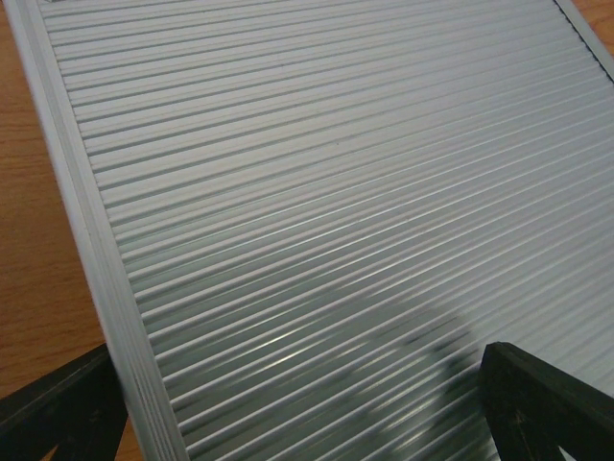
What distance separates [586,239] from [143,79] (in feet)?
0.458

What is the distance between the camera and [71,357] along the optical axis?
0.126 metres

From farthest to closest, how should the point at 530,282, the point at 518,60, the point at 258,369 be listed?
the point at 518,60
the point at 530,282
the point at 258,369

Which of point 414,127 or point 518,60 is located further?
point 518,60

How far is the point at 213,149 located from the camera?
0.098 m

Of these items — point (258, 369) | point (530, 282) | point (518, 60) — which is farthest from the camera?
point (518, 60)

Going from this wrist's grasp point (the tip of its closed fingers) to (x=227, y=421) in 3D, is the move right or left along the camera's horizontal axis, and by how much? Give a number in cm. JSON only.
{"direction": "left", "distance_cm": 1.7}

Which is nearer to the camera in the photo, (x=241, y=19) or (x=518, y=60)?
(x=241, y=19)

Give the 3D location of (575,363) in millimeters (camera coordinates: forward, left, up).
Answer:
(104, -76, -37)

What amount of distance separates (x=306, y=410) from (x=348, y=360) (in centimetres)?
1.5

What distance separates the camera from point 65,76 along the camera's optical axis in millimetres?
95

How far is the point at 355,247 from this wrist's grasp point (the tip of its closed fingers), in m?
0.033

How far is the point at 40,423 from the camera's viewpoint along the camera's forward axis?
0.064 meters

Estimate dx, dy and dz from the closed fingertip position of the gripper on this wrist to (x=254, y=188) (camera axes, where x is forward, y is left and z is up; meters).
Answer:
(0.002, 0.013, 0.046)

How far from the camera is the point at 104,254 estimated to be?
85 mm

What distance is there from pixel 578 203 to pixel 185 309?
12.4 centimetres

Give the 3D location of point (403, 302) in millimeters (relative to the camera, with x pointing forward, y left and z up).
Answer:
(96, -26, -18)

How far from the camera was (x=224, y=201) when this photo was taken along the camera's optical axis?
9.4 centimetres

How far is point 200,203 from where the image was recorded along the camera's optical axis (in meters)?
0.093

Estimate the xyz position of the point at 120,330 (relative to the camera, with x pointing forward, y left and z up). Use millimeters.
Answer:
(81, 40, -21)

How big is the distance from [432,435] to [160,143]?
0.098 metres

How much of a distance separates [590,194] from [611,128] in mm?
33

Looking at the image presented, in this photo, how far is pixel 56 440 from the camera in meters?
0.069

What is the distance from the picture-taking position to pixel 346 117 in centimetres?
11.0

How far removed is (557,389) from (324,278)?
0.052 m

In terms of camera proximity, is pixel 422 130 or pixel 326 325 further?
pixel 422 130

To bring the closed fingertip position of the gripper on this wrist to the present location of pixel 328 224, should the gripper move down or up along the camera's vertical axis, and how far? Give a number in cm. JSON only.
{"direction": "up", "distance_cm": 3.6}
